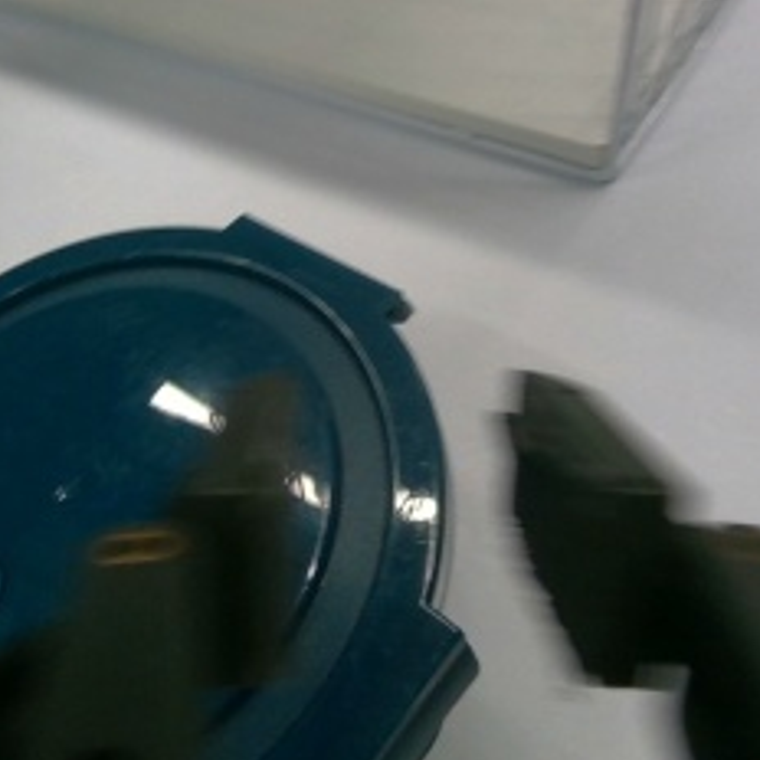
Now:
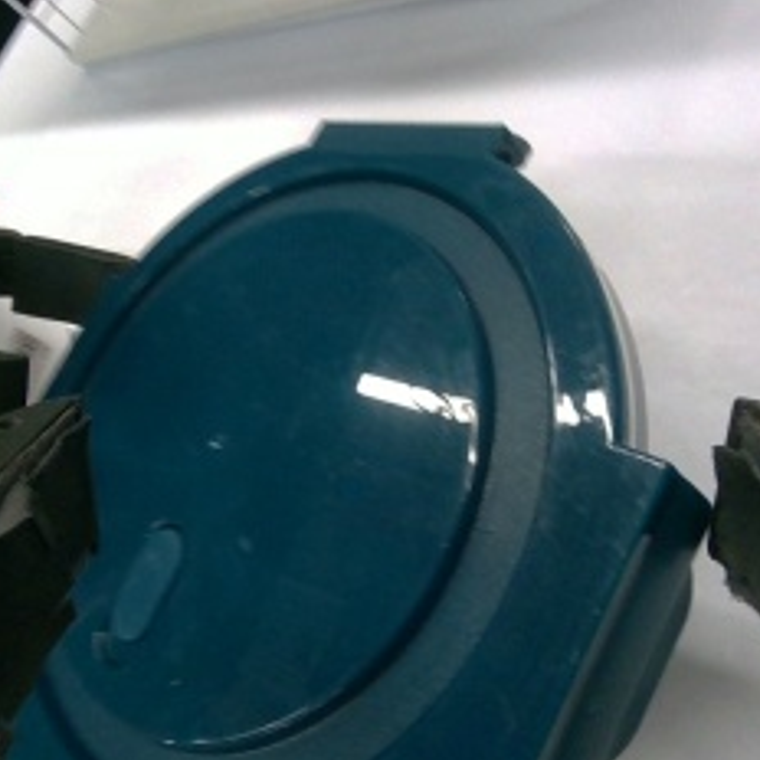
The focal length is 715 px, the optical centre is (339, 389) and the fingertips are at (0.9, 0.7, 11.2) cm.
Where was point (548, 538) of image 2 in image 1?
[354, 669]
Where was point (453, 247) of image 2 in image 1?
[330, 377]
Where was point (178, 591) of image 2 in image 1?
out of view
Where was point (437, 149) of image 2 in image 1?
[338, 285]
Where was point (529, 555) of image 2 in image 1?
[334, 679]
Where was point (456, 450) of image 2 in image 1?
[301, 555]
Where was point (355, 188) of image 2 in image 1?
[252, 286]
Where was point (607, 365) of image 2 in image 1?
[435, 526]
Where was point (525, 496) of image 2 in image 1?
[343, 625]
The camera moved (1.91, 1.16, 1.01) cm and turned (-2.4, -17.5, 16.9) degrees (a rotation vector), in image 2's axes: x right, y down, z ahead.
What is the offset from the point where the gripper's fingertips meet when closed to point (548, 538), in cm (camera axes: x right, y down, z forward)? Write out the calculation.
Same point in image 1: (354, 669)
Lens distortion: small
Without the rotation = (354, 669) rotated by (2.4, 17.5, -16.9) degrees = (660, 604)
Shift in x = 660 - 548 = 112 px
Pixels from centre = 660 - 339 = 321 px
Depth = (focal length * move right - pixels from centre * move ahead) / shift = (715 * 1.91 - 321 * 1.01) / 112 = (1365.65 - 324.21) / 112 = 1041.44 / 112 = 9.3 cm
Right of the camera = (x - centre x) * depth / focal length = (548 - 339) * 9.3 / 715 = 2.7 cm
Down from the camera = (y - centre y) * depth / focal length = (538 - 389) * 9.3 / 715 = 1.9 cm
Offset = (right, down, depth) - fingertips = (2.7, 1.9, 9.3) - (0.9, 0.7, 11.2) = (1.8, 1.2, -1.9) cm
Between the fingers? yes
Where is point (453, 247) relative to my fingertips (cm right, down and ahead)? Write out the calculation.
Same point in image 1: (330, 377)
Lens distortion: small
Without the rotation = (330, 377) rotated by (2.4, 17.5, -16.9) degrees = (544, 316)
Shift in x = 544 - 453 = 91 px
Pixels from centre = 544 - 339 = 205 px
Depth = (focal length * move right - pixels from centre * move ahead) / shift = (715 * 1.91 - 205 * 1.01) / 91 = (1365.65 - 207.05) / 91 = 1158.6 / 91 = 12.7 cm
Right of the camera = (x - centre x) * depth / focal length = (453 - 339) * 12.7 / 715 = 2.0 cm
Down from the camera = (y - centre y) * depth / focal length = (247 - 389) * 12.7 / 715 = -2.5 cm
Offset = (right, down, depth) - fingertips = (2.0, -2.5, 12.7) - (0.9, 0.7, 11.2) = (1.1, -3.2, 1.5) cm
Between the fingers? no
